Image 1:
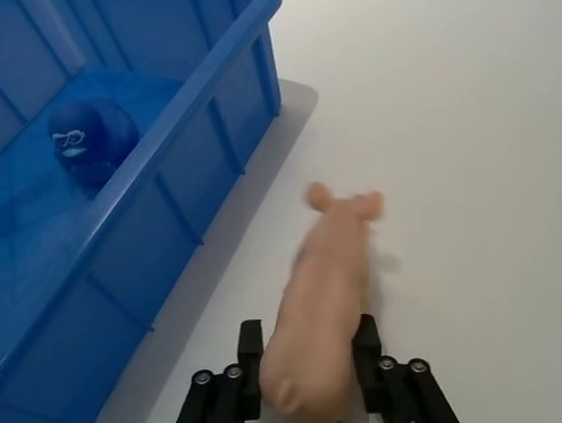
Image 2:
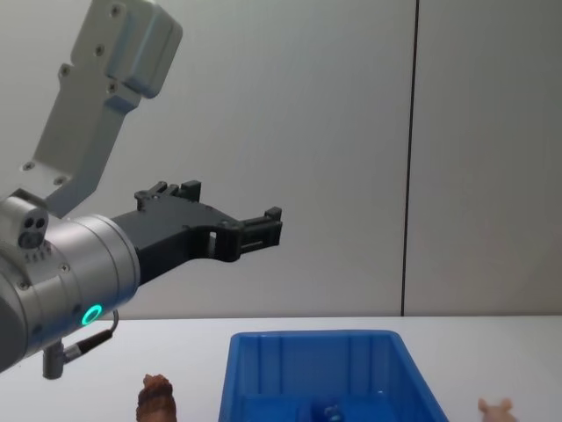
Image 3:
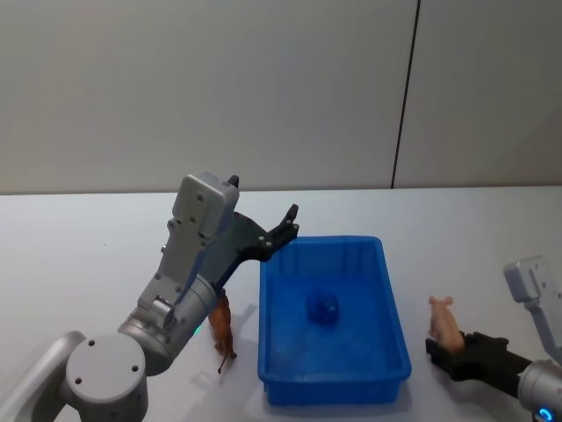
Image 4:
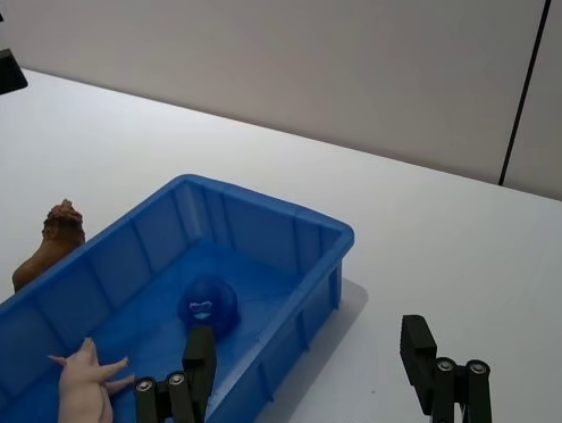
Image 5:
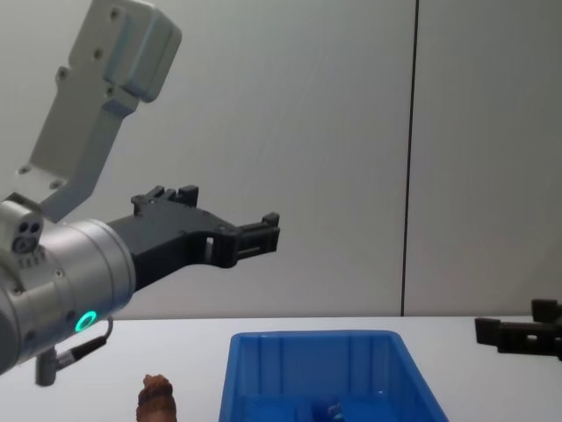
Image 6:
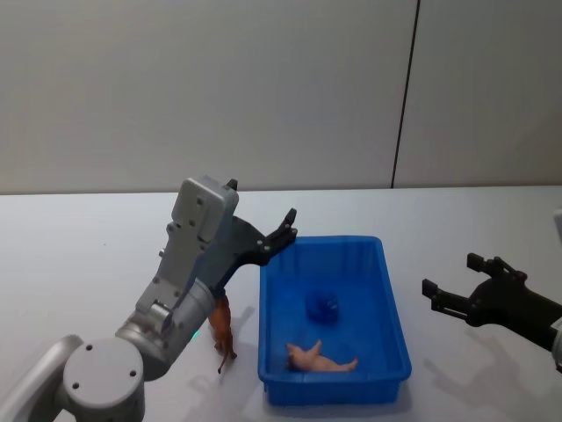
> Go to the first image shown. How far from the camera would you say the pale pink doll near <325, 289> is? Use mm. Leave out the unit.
154
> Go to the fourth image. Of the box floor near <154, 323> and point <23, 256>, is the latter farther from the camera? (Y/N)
Y.
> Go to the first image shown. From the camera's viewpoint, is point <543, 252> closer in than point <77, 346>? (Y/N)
N.
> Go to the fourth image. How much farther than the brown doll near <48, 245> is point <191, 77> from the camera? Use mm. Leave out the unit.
274
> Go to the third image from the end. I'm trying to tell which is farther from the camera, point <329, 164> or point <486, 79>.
point <329, 164>
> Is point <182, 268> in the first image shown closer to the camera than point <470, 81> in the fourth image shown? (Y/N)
Y.
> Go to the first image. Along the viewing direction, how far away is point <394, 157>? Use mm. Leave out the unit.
240
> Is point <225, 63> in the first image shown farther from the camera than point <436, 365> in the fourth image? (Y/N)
Y.
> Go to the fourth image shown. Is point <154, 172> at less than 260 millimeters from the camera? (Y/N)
N.
